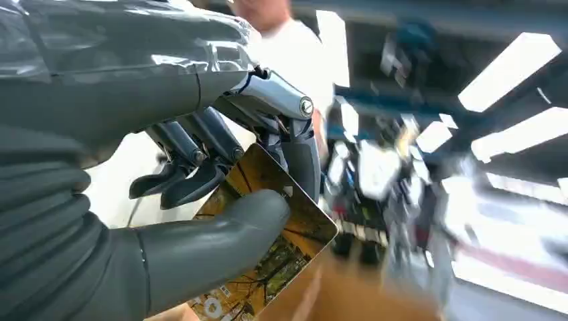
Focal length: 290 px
(1) the depth at point (144, 164)?
Solution: Around 62.0 cm.
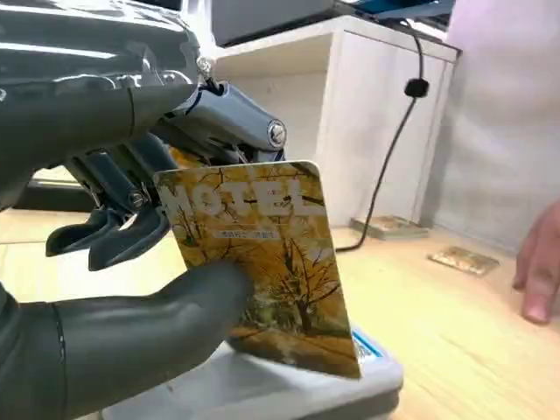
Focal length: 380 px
(2) the depth at point (355, 230)?
Solution: Around 49.2 cm.
